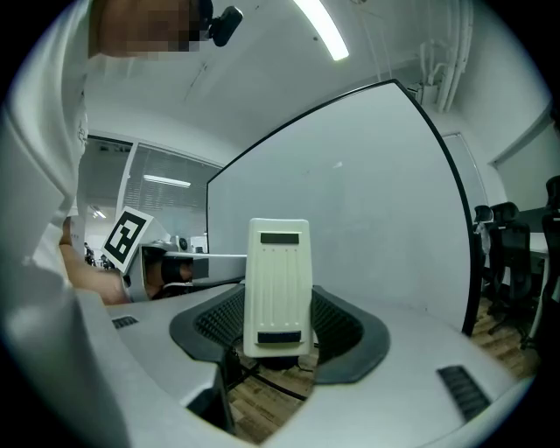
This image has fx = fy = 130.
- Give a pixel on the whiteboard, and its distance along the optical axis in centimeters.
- (367, 211), 33 centimeters
